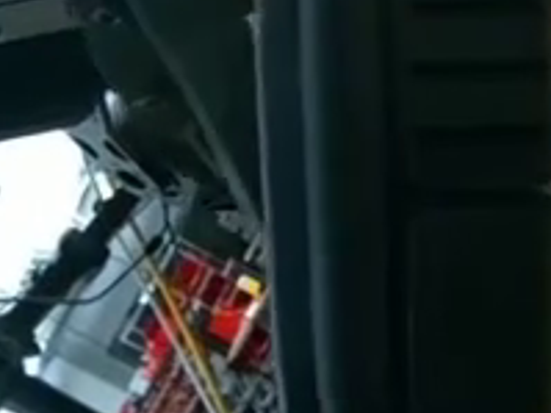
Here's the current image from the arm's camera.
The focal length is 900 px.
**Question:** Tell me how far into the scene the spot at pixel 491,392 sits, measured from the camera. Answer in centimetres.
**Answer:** 7.5 centimetres

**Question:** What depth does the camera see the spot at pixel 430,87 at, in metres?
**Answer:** 0.076 metres

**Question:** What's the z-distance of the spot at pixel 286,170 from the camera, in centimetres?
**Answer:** 8.1 centimetres

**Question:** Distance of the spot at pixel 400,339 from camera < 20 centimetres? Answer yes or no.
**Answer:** yes

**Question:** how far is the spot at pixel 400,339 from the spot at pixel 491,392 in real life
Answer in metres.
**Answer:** 0.009 metres

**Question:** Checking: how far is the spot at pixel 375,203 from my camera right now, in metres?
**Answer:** 0.076 metres

